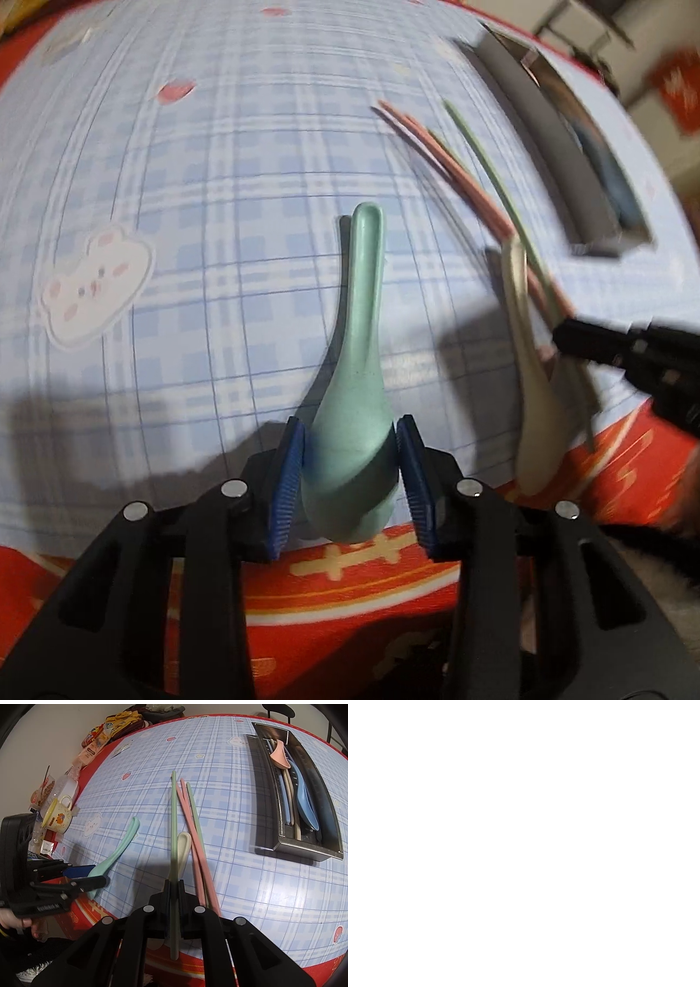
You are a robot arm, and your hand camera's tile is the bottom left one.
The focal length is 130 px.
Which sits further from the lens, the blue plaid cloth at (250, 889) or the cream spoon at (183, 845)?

The cream spoon

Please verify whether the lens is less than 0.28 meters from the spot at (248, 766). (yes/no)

Yes

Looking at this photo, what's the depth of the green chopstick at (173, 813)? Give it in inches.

6.7 inches

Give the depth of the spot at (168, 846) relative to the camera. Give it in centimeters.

16.8 centimeters

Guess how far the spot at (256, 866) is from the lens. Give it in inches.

4.8 inches

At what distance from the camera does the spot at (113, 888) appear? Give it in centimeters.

18.0 centimeters

